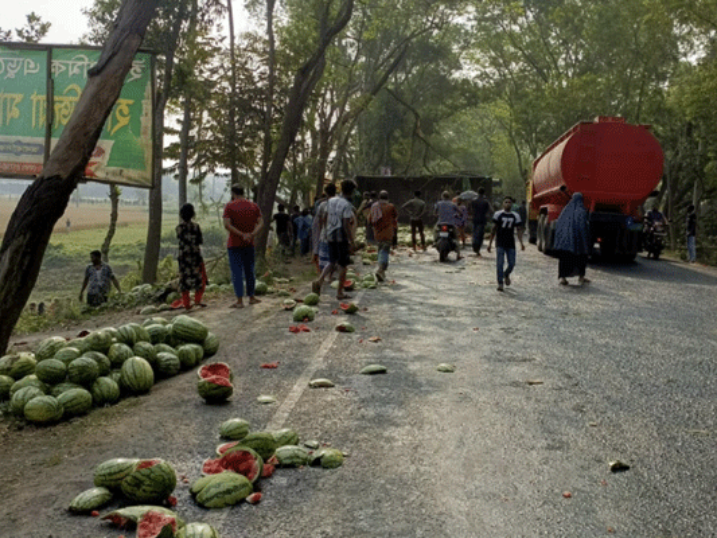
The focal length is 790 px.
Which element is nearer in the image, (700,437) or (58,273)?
(700,437)

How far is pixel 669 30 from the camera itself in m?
31.9

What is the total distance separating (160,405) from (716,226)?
137 feet

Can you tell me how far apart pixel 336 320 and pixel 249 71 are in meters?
20.5

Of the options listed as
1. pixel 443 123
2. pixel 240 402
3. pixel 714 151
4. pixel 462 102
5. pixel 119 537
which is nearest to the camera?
pixel 119 537

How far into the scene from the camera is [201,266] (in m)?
13.4

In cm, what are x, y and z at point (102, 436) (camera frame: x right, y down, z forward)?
(-196, 129, 618)

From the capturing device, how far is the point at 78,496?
15.4 ft

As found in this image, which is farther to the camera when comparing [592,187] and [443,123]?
[443,123]

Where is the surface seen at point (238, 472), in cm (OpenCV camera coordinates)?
(-75, 127, 498)

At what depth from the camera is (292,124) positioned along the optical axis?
65.7 ft

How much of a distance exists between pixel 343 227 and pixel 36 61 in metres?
5.13

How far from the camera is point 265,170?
23.7 metres

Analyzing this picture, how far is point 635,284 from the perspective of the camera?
16467mm

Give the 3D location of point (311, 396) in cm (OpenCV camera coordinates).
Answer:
(-42, 114, 710)

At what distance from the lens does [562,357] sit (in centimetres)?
879

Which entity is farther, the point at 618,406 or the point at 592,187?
the point at 592,187

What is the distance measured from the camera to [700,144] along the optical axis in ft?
112

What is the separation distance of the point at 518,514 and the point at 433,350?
189 inches

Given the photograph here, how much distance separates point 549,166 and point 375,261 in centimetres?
635

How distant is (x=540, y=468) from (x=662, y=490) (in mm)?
767

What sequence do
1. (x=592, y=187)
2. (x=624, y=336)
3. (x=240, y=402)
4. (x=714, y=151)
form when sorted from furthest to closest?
(x=714, y=151) → (x=592, y=187) → (x=624, y=336) → (x=240, y=402)

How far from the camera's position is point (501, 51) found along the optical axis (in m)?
47.9
